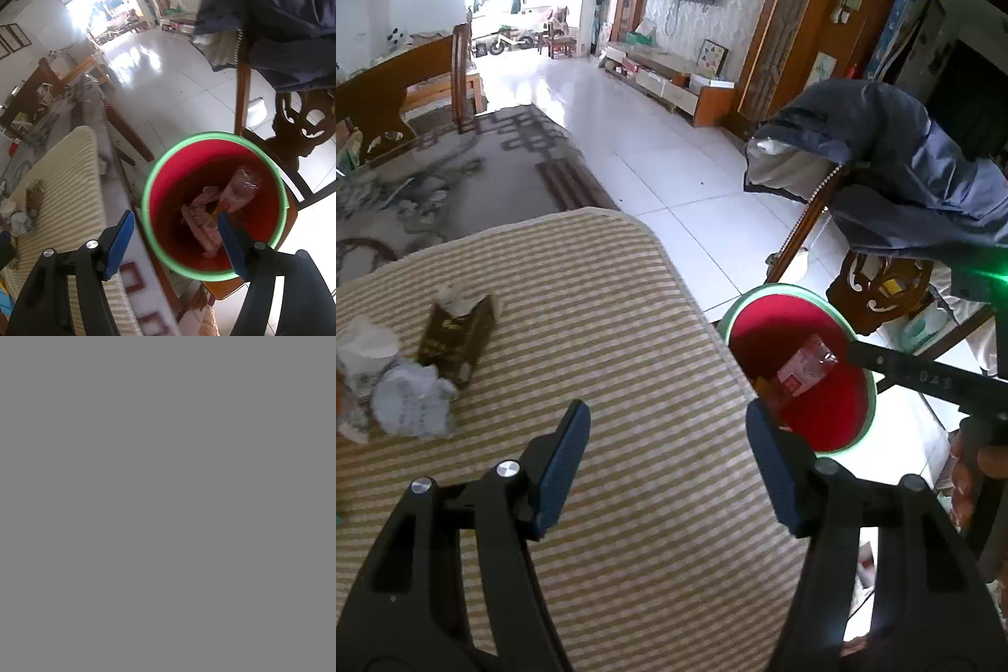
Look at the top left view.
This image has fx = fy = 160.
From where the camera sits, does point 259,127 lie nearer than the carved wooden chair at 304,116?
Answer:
no
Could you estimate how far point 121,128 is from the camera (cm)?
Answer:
79.5 cm
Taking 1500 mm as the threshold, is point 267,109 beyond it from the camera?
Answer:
no
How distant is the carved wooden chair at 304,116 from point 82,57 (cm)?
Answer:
335.2 cm
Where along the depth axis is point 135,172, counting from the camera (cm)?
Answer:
112.0 cm
